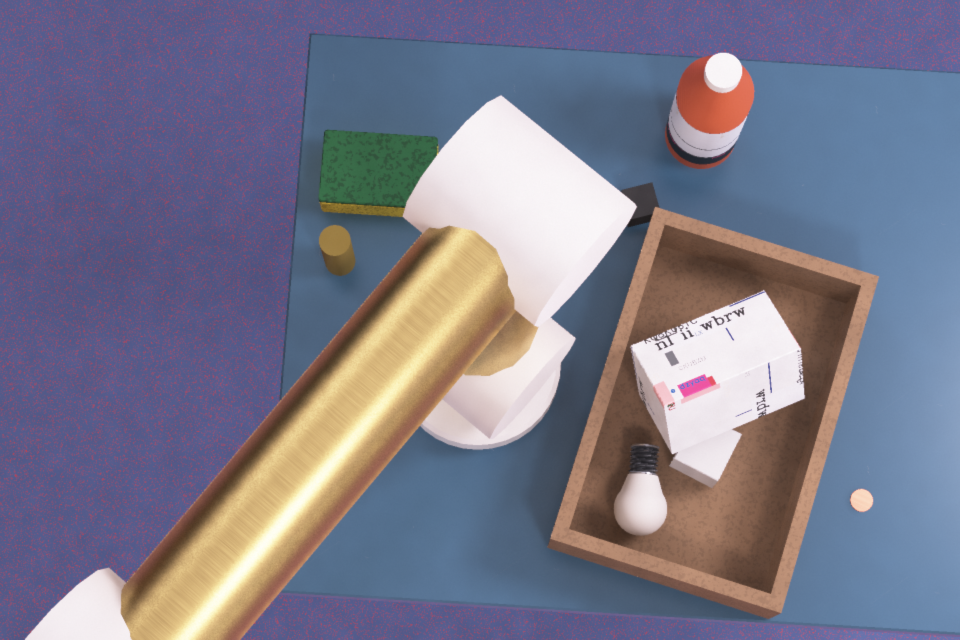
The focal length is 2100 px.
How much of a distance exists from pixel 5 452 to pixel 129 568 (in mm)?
228

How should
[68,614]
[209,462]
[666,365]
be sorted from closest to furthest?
1. [68,614]
2. [666,365]
3. [209,462]

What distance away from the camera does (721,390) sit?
1728 mm

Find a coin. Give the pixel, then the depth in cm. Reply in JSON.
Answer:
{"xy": [861, 500], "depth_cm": 182.6}

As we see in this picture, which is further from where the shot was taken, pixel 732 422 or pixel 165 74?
pixel 165 74

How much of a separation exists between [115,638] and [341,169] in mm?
592

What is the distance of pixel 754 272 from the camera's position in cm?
185.8

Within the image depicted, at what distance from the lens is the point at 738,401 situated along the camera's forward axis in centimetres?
174.9

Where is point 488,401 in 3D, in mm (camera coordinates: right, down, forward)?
(7, 65, 1684)

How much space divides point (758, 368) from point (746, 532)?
0.566ft

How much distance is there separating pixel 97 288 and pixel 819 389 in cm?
127.7

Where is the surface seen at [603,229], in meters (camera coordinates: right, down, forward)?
(0.082, -0.060, 1.396)

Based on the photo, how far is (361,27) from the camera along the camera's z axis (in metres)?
2.90

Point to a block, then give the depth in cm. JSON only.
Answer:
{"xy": [707, 457], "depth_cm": 178.4}

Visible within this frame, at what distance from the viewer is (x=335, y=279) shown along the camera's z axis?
73.52 inches

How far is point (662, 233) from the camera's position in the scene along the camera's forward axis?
1.83 meters

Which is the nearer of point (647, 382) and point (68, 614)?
point (68, 614)

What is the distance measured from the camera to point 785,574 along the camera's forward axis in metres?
1.74

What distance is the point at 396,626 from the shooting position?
2732 millimetres
